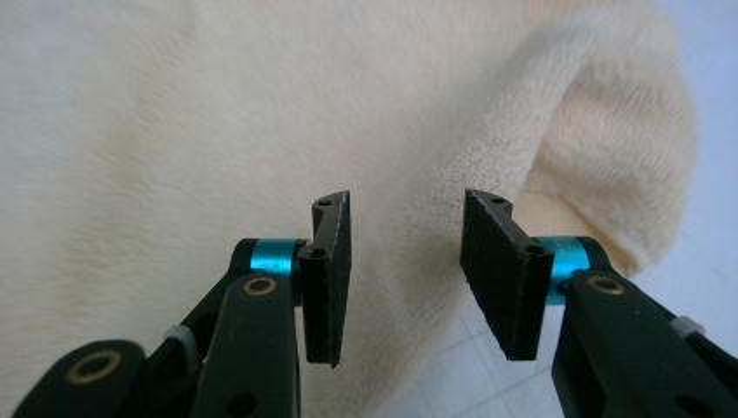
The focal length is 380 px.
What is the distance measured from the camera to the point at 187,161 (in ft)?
0.558

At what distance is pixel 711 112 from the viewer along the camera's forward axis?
0.676ft

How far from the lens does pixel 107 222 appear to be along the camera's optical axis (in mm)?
154

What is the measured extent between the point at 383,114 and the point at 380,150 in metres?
0.023

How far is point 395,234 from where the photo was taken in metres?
0.141

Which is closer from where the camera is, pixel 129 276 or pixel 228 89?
pixel 129 276

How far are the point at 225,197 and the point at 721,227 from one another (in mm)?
222

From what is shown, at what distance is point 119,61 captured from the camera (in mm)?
198

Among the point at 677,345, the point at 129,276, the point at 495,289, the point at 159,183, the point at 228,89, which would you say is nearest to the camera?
the point at 677,345

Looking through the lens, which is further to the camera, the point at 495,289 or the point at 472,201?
the point at 472,201

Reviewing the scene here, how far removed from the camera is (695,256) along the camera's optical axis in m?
0.162

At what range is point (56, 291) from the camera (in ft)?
0.456

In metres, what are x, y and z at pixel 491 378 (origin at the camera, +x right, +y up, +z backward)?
(0.044, -0.060, -0.133)

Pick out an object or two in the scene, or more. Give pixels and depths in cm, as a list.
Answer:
- towel (261, 131): 18.1 cm

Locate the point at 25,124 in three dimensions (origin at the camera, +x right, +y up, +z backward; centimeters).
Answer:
(-15.9, 3.9, -17.4)

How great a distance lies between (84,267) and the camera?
0.473 feet

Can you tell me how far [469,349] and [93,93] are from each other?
0.689 ft

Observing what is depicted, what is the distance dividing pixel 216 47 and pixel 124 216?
107 millimetres
